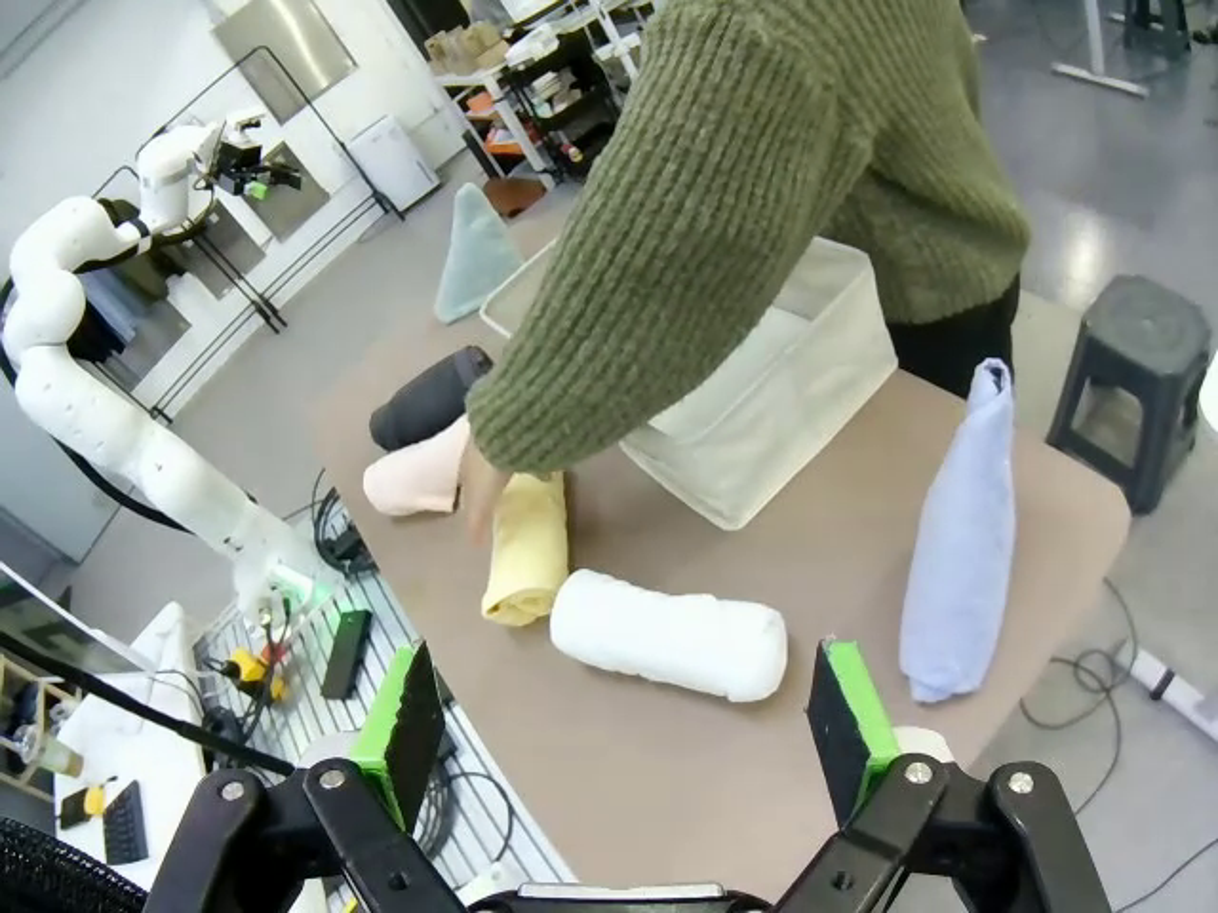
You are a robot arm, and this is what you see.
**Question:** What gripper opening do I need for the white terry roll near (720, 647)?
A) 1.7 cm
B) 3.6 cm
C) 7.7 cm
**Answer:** C

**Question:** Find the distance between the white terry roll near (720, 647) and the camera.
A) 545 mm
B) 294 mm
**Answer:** A

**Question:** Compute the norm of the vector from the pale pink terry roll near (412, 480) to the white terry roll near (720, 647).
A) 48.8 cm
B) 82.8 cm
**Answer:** A

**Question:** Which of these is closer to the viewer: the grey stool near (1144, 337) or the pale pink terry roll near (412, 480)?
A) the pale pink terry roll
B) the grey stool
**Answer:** A

